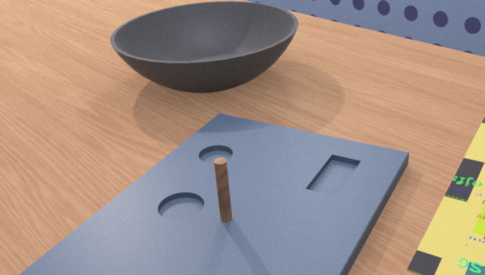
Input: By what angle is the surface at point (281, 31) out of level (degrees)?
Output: roughly 57 deg
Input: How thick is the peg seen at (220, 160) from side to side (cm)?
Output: roughly 0.6 centimeters
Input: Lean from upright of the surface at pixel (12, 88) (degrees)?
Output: roughly 90 deg
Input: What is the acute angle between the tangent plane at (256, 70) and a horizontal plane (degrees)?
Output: roughly 51 deg
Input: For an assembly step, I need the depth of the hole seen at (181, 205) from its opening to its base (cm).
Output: roughly 0.4 centimeters
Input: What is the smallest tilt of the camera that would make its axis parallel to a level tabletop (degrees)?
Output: roughly 30 deg
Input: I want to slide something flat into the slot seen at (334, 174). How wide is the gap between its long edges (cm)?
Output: roughly 1.7 centimeters
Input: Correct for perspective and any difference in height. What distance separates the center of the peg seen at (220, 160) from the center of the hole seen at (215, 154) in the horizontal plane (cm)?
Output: roughly 6.2 centimeters
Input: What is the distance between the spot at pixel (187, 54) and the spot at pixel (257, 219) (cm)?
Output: roughly 24.5 centimeters
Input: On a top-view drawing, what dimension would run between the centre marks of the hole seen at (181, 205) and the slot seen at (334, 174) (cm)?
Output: roughly 8.4 centimeters
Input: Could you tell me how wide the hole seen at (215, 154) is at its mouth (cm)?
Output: roughly 2.0 centimeters
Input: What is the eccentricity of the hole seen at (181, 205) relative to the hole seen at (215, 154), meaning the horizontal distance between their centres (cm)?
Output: roughly 5.1 centimeters
